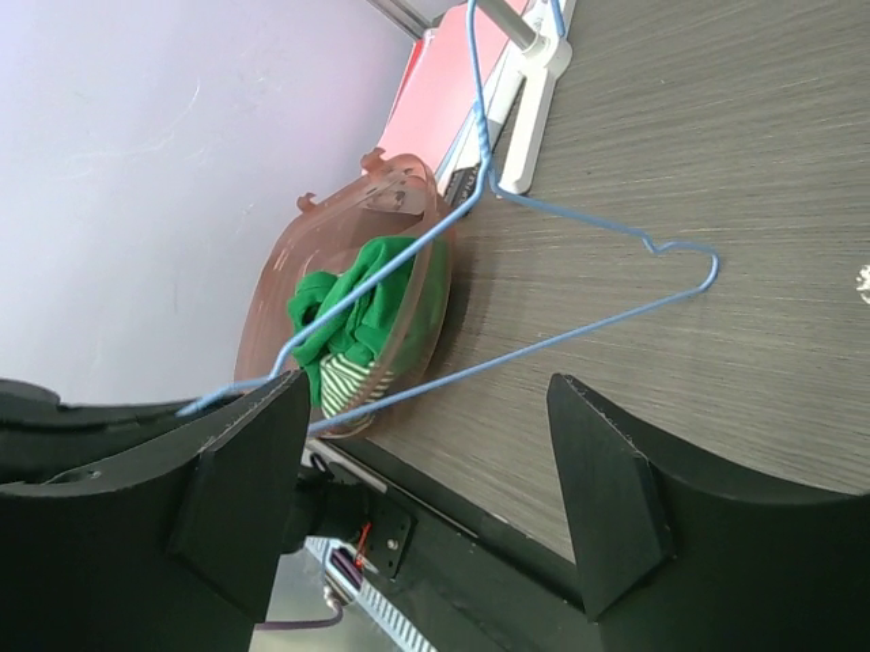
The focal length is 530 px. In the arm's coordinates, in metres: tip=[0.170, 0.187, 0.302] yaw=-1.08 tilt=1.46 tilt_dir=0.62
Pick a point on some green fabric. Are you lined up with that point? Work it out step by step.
Green fabric: pixel (355, 333)
Where the gripper would land, going straight down: (804, 519)
Error right in the image ≈ -0.335 m
Error up in the image ≈ 0.223 m
Image right, in the arm's axes = (cos(yaw), sin(yaw)) = (cos(-1.08), sin(-1.08)) = (0.471, -0.882)
Image up, in the arm's axes = (-sin(yaw), cos(yaw)) = (0.882, 0.471)
Move = error right × image right + error up × image up = -0.335 × (0.471, -0.882) + 0.223 × (0.882, 0.471) = (0.039, 0.401) m
New position = tip + move = (0.170, 0.187) + (0.039, 0.401) = (0.209, 0.588) m
Length of the move = √(0.039² + 0.401²) = 0.403 m
Lined up (within 0.02 m)? 0.403 ≥ 0.02, so no
